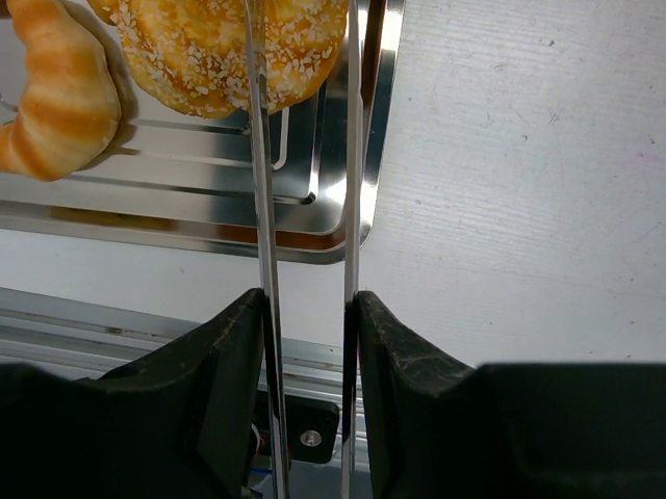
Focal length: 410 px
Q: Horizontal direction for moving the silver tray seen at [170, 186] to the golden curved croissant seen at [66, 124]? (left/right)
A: left
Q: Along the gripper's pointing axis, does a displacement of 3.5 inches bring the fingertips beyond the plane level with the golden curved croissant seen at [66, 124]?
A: no
